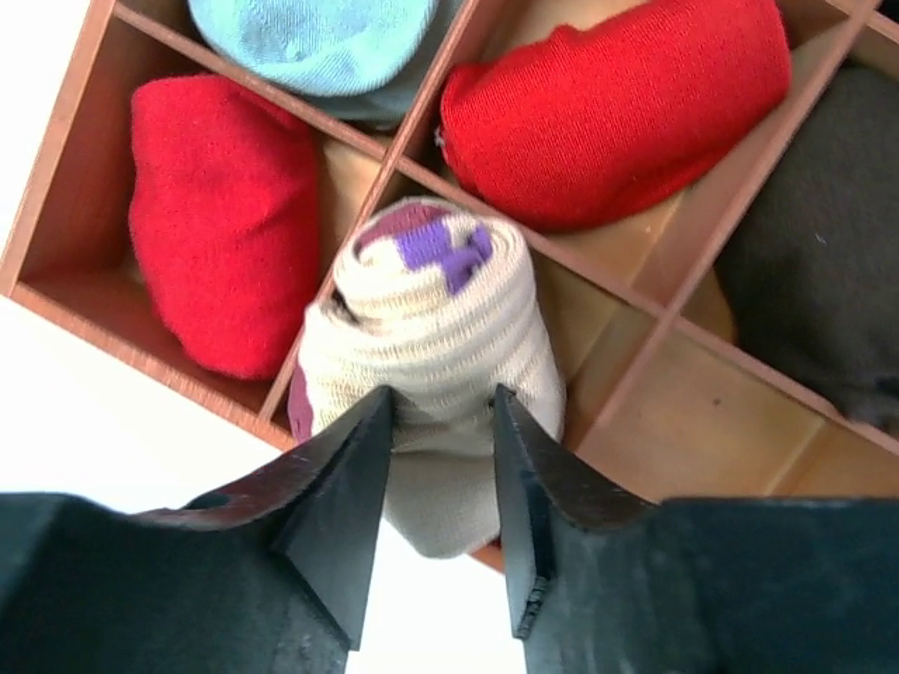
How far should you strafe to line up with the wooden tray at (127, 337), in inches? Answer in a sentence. The left/right displacement of the wooden tray at (127, 337) relative to the tool tip is 3.7 in left.
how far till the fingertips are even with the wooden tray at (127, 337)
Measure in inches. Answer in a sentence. Along the gripper's pointing direction, the wooden tray at (127, 337) lies ahead of the fingertips by 0.8 in.
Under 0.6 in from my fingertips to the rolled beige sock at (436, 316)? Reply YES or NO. NO
